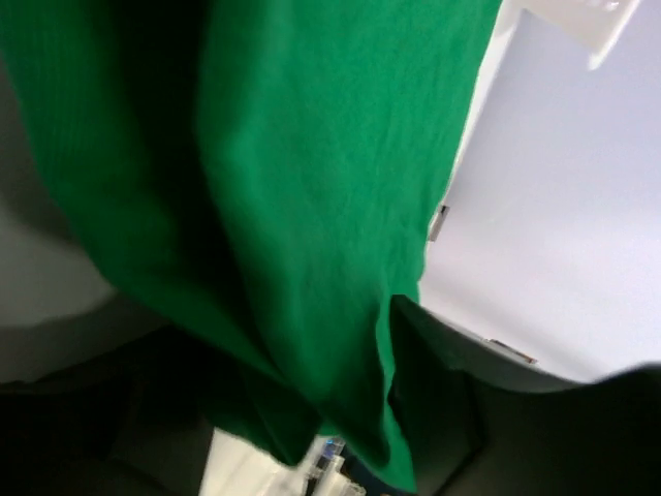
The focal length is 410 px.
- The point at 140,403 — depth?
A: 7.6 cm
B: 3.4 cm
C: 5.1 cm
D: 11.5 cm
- A
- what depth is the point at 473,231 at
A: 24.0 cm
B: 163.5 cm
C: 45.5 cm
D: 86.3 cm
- D
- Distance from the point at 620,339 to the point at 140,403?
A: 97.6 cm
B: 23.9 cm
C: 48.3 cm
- A
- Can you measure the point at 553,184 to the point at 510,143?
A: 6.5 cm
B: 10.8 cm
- B
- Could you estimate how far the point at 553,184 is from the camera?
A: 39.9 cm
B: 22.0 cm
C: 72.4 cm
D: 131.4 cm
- C
